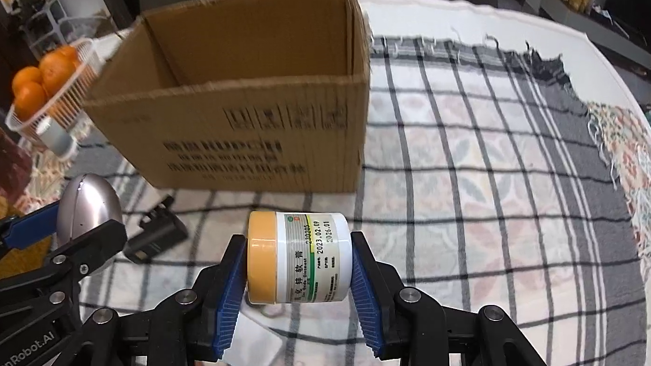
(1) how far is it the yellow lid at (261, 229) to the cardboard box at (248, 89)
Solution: approx. 9.6 centimetres
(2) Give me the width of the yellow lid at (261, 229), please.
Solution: approx. 1.1 centimetres
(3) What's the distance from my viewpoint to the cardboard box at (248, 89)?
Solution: approx. 16.9 centimetres
